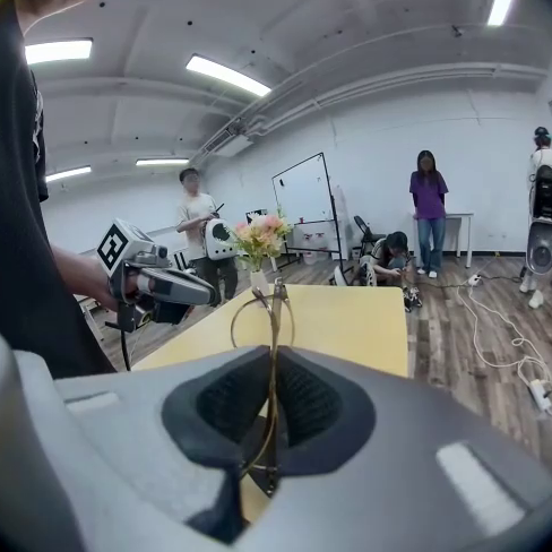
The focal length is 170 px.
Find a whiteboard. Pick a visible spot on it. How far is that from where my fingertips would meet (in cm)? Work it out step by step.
Where the fingertips would meet: at (264, 341), depth ≈ 10.7 cm
Whiteboard: at (302, 187), depth ≈ 246.9 cm
Ahead = object depth - fingertip depth = 246.9 - 10.7 = 236.2 cm
Right of the fingertips ≈ 43.3 cm
Down from the fingertips ≈ -119.2 cm
Distance = sqrt(ahead^2 + right^2 + down^2) = sqrt(236.2^2 + 43.3^2 + (-119.2)^2) = 268.1 cm
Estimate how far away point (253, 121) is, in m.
2.984
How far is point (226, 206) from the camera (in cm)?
519.4
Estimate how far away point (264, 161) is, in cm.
384.0
